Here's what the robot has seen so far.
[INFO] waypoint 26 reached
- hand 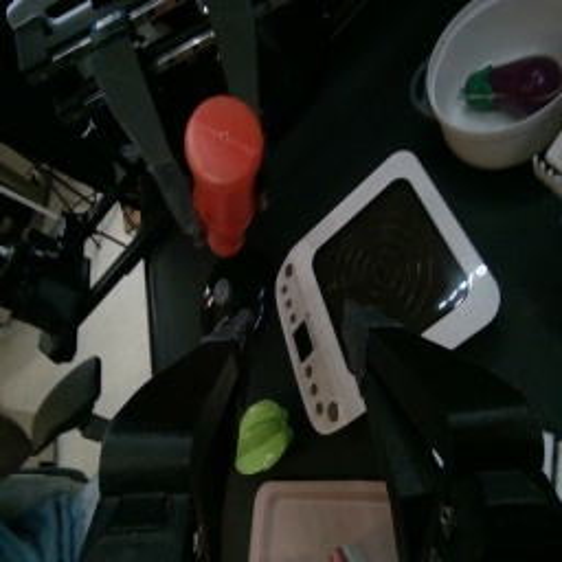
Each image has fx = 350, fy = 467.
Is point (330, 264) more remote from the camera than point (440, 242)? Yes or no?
yes
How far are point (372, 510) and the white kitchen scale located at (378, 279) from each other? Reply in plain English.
The distance from point (372, 510) to the white kitchen scale located at (378, 279) is 5.3 in.
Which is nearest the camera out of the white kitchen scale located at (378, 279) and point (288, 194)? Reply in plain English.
Checking the white kitchen scale located at (378, 279) against point (288, 194), the one with less depth is the white kitchen scale located at (378, 279).
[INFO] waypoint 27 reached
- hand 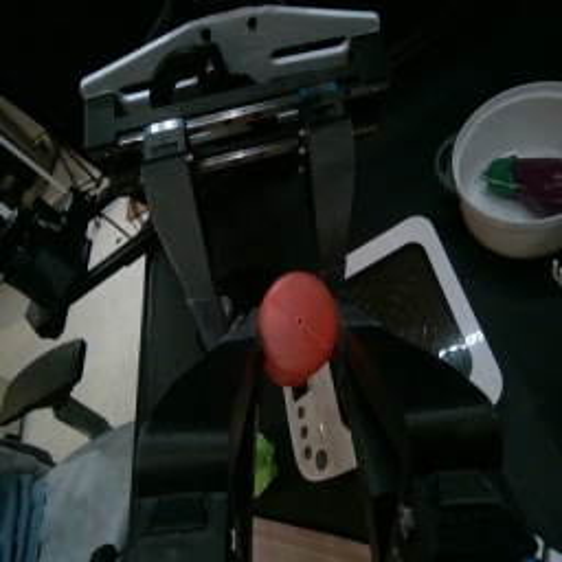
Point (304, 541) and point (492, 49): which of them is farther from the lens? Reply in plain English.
Ranking point (304, 541) and point (492, 49) by depth, the farther comes out as point (492, 49).
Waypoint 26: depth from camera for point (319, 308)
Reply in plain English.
The z-distance from the camera to point (319, 308) is 12.3 in.
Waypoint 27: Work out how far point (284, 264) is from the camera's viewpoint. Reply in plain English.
Point (284, 264) sits 15.4 in from the camera.
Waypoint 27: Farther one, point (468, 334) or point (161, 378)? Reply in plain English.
As for point (468, 334) and point (161, 378), the farther away is point (161, 378).
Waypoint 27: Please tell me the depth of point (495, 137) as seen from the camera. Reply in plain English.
The camera sees point (495, 137) at a depth of 11.8 in.
